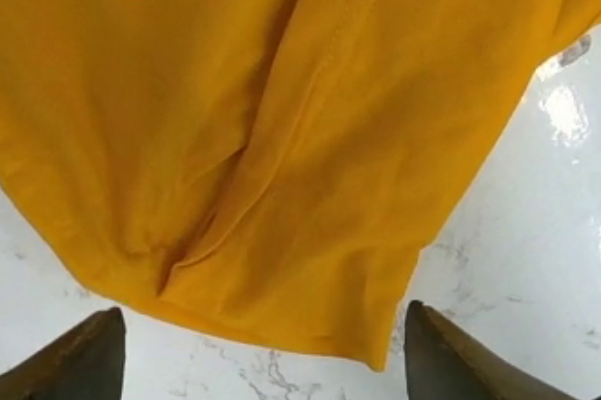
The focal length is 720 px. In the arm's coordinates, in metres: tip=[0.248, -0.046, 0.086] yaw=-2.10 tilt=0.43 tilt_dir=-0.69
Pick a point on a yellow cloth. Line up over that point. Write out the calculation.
Yellow cloth: at (233, 28)
Spot straight below the gripper: (247, 195)
Offset right in the image: about -0.003 m
Offset up in the image: about 0.046 m
Image right, in the arm's axes = (cos(yaw), sin(yaw)) = (cos(-2.10), sin(-2.10)) = (-0.505, -0.863)
Image up, in the arm's axes = (-sin(yaw), cos(yaw)) = (0.863, -0.505)
Move = offset right * image right + offset up * image up = -0.003 * (-0.505, -0.863) + 0.046 * (0.863, -0.505) = (0.041, -0.021) m
Target = tip + move = (0.248, -0.046) + (0.041, -0.021) = (0.289, -0.067) m
Length of the move = sqrt(0.041^2 + (-0.021)^2) = 0.046 m
Already lined up (within 0.02 m)? 0.046 >= 0.02, so no
